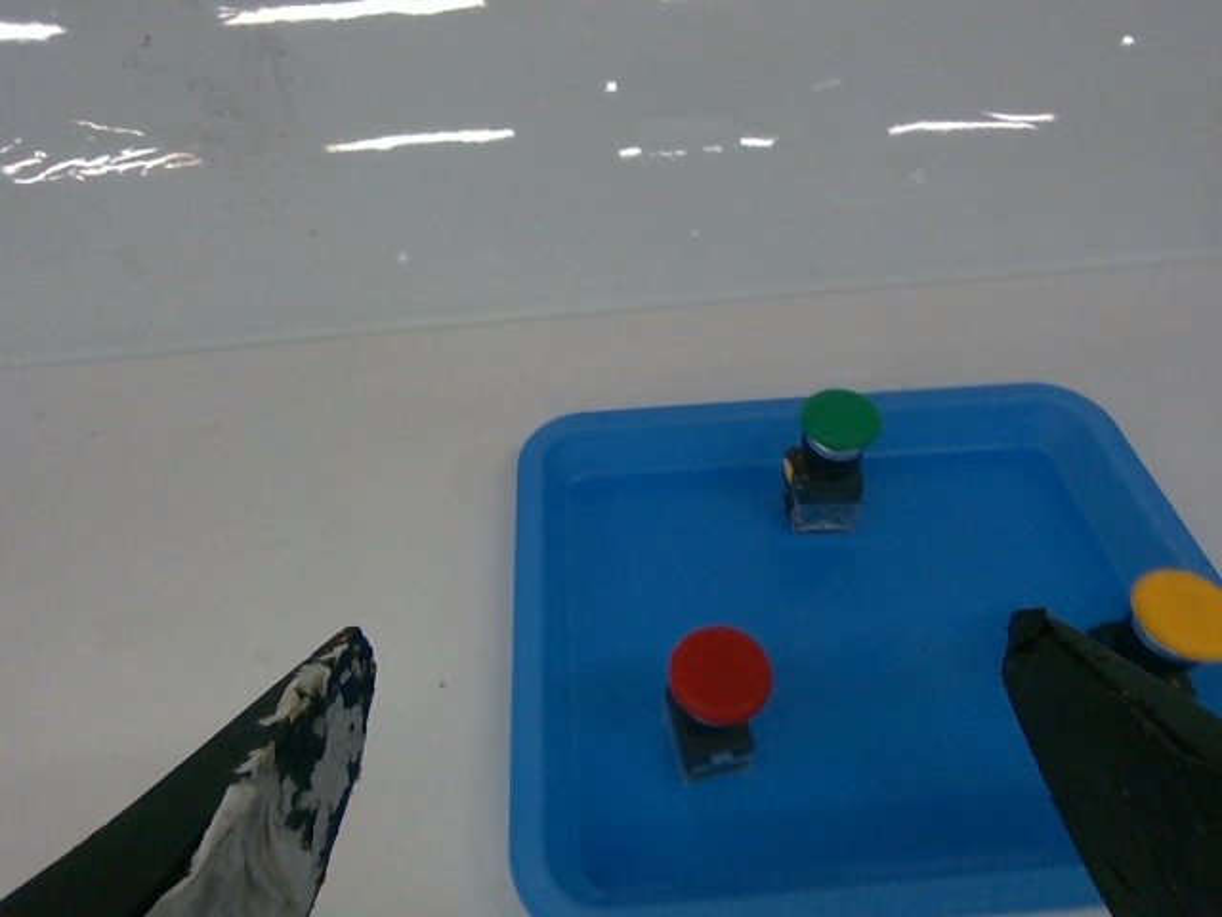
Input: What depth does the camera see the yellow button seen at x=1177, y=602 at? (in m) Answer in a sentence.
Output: The estimated depth of the yellow button seen at x=1177, y=602 from the camera is 0.293 m.
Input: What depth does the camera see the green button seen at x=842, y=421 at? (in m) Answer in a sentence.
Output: The estimated depth of the green button seen at x=842, y=421 from the camera is 0.359 m.
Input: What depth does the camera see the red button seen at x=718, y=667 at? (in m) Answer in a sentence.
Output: The estimated depth of the red button seen at x=718, y=667 from the camera is 0.281 m.
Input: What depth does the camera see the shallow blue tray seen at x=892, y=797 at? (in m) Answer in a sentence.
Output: The estimated depth of the shallow blue tray seen at x=892, y=797 from the camera is 0.320 m.
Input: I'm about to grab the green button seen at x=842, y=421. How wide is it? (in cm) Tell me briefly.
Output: The green button seen at x=842, y=421 is roughly 3.7 cm across.
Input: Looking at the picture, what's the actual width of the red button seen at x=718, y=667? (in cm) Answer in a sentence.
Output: To grasp the red button seen at x=718, y=667, the gripper must open about 3.7 cm.
